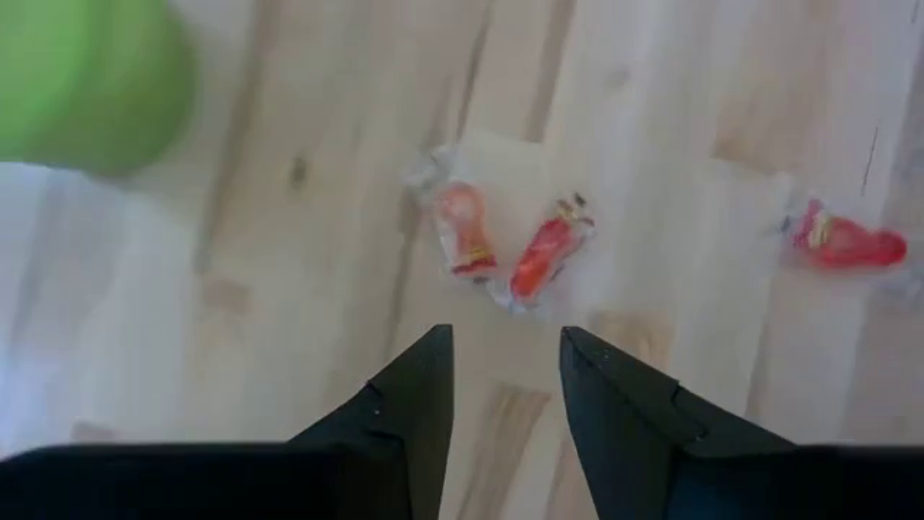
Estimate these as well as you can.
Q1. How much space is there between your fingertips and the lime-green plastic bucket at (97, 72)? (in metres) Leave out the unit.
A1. 0.203

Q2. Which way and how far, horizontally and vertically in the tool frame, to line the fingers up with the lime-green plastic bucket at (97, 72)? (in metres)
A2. left: 0.160; up: 0.064

